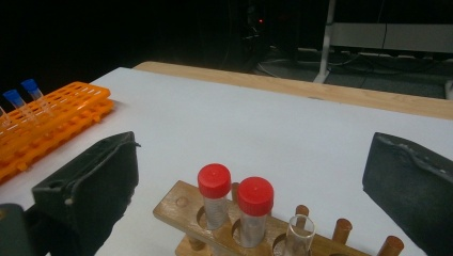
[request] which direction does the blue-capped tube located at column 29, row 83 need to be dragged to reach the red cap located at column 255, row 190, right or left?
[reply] right
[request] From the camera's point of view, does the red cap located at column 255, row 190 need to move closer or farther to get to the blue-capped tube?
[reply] farther
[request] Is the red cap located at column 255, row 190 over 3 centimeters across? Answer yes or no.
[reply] no
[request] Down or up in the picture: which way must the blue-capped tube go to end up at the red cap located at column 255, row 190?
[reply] down
